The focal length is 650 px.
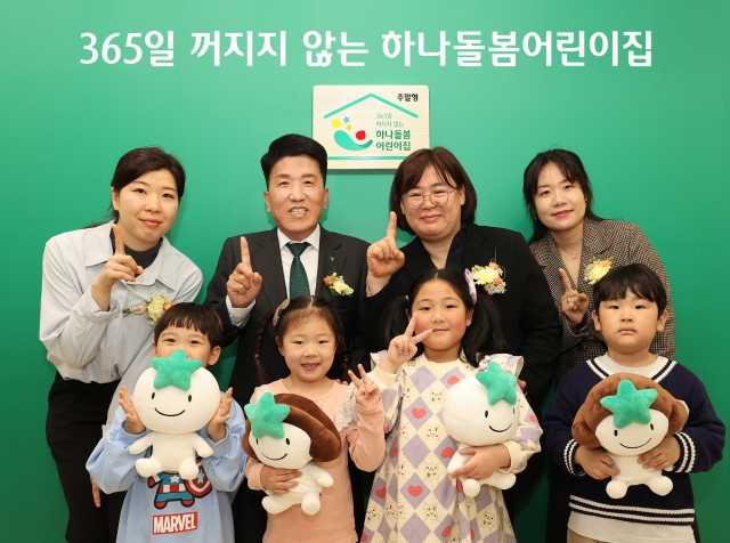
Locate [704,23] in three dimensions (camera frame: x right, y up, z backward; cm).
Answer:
(169, 123, -324)

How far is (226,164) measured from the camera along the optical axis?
3.24 m

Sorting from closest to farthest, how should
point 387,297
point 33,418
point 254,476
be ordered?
1. point 254,476
2. point 387,297
3. point 33,418

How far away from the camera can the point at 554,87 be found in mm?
3246

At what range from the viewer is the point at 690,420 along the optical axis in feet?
7.41

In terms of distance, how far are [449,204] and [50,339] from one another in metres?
1.62

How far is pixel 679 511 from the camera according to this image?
7.23ft

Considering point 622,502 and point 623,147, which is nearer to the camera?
point 622,502

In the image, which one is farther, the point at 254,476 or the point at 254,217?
the point at 254,217

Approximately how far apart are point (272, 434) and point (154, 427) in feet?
1.34

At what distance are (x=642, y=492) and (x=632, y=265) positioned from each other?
80 cm

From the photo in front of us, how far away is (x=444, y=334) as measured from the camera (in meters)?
2.27

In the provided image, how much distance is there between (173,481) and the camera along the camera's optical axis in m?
2.20

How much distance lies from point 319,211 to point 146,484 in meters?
1.27

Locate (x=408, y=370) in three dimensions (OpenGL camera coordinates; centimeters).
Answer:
(16, -36, -235)

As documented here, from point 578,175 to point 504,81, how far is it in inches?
26.3

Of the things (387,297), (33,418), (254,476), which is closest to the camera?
(254,476)

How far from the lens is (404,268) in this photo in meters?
2.69

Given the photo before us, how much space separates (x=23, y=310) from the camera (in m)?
3.21

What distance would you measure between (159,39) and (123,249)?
1.26 m

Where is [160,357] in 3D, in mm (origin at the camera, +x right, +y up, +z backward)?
(-697, -293, -2219)

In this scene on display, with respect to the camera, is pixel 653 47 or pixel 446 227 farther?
pixel 653 47

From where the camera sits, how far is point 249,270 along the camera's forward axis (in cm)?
247
